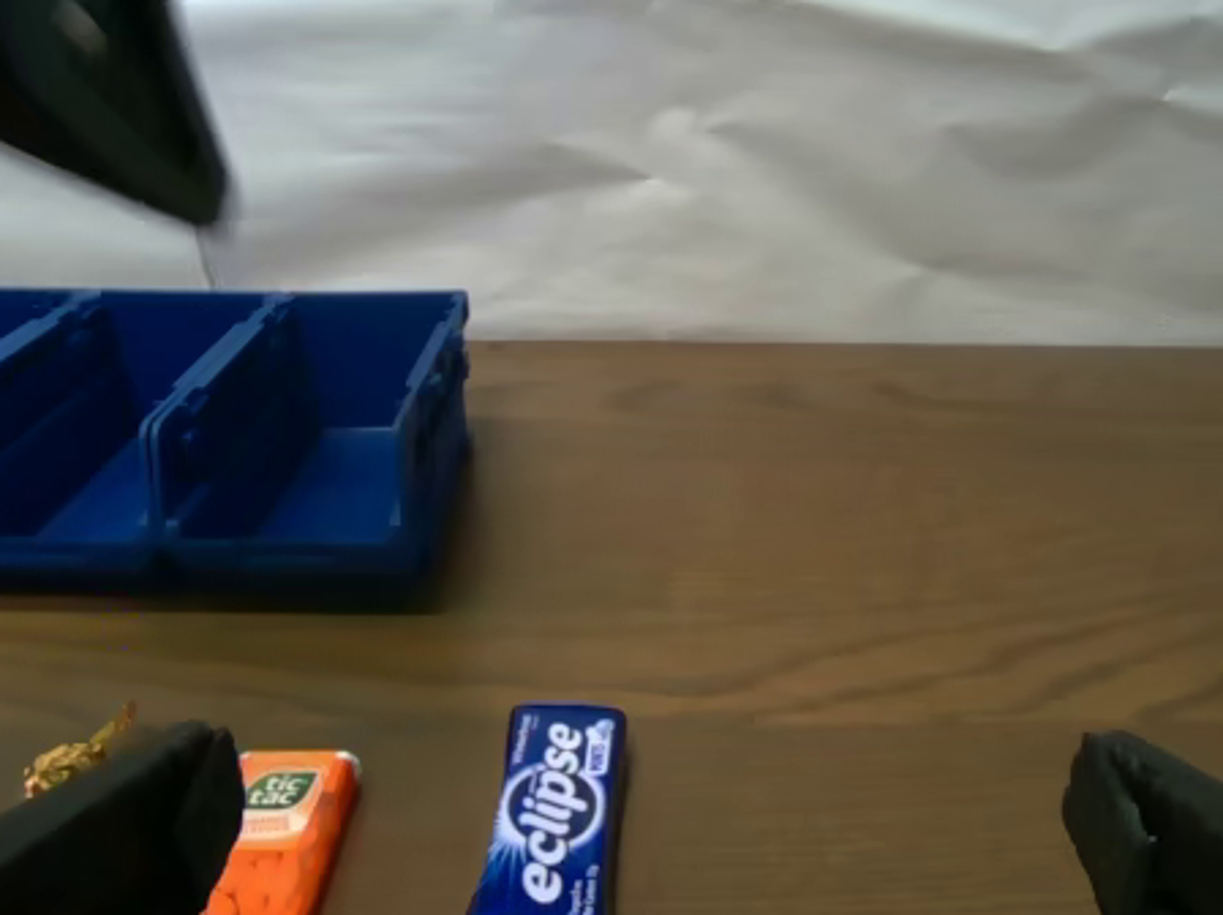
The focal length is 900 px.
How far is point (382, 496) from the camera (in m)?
0.43
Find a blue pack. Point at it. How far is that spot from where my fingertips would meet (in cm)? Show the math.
Where the fingertips would meet: at (665, 732), depth ≈ 9.9 cm
Blue pack: at (554, 829), depth ≈ 25.1 cm
Forward = object depth - fingertip depth = 25.1 - 9.9 = 15.2 cm
Right of the fingertips ≈ -3.1 cm
Down from the fingertips ≈ 7.4 cm
Total distance = √(forward² + right² + down²) = √(15.2² + (-3.1)² + 7.4²) = 17.2 cm
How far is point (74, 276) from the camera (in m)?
0.57
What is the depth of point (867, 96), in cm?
52.0
